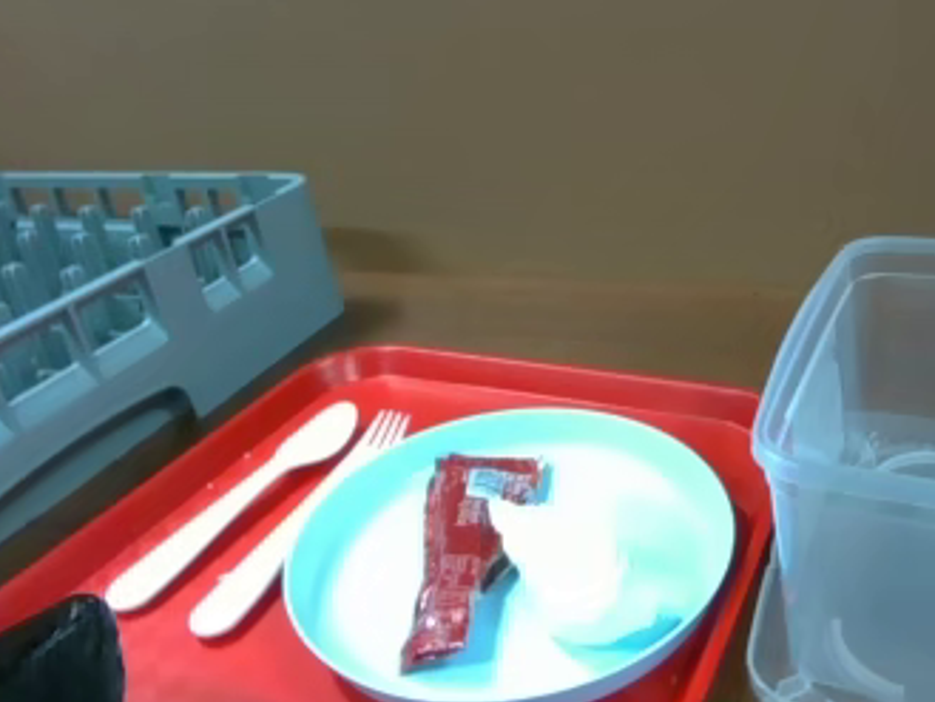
[request] Would the white plastic fork at [225, 603] remain out ahead of the end effector after it moves 5 inches forward? Reply YES or NO.
[reply] YES.
[request] In this wrist-cam shot, is the white plastic fork at [225, 603] right of the fingers? Reply YES or NO.
[reply] NO.
